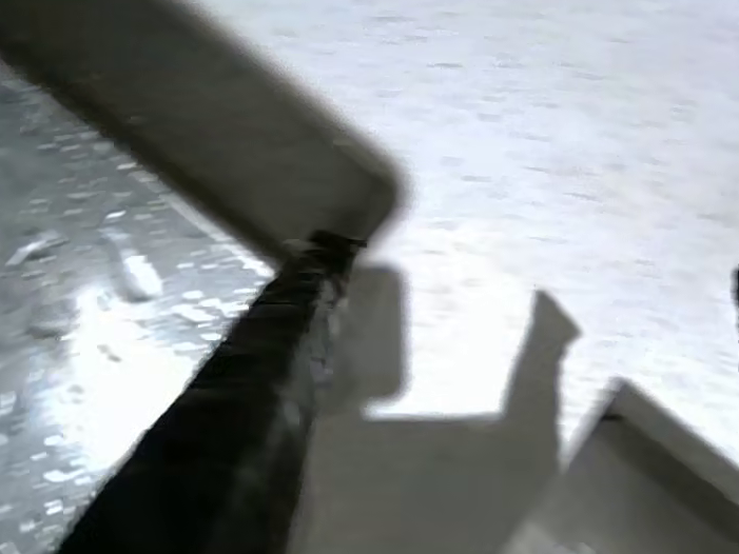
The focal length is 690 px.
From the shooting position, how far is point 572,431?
237mm

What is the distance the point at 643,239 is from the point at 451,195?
7.6cm

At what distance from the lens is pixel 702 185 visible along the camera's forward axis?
261 mm

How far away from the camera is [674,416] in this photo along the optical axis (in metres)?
0.241

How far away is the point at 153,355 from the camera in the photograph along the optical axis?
0.826 feet

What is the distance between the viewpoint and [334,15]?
0.841 ft

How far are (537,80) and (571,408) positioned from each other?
12.4 centimetres

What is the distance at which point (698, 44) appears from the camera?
0.885 ft

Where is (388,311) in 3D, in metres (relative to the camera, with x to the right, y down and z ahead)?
(0.008, 0.012, 0.241)

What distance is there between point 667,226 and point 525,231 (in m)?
0.058

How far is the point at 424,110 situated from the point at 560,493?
147mm

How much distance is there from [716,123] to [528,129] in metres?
0.080

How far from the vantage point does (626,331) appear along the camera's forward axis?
0.247 metres

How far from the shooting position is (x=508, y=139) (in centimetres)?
25.7

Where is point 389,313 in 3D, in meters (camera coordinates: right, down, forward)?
(0.008, 0.013, 0.241)

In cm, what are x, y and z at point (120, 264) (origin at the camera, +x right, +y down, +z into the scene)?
(-8.5, -0.4, 25.8)

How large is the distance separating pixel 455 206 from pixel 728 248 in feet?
0.365

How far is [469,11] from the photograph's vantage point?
263mm
